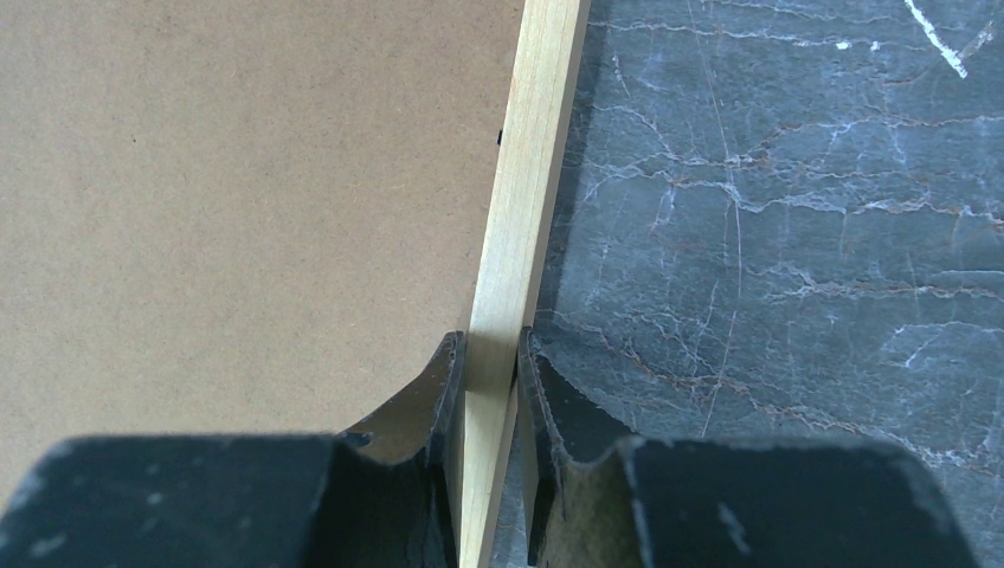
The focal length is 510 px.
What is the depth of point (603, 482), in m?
0.041
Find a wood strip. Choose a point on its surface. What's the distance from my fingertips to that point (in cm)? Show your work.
Where the fingertips would meet: at (493, 343), depth ~ 15.0 cm
Wood strip: at (552, 28), depth ~ 13.7 cm
Forward = object depth - fingertip depth = 13.7 - 15.0 = -1.3 cm
Right of the fingertips ~ 1.6 cm
Down from the fingertips ~ -8.6 cm
Total distance = sqrt(forward**2 + right**2 + down**2) = sqrt((-1.3)**2 + 1.6**2 + (-8.6)**2) = 8.8 cm
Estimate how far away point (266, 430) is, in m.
0.179
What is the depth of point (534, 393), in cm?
9.6
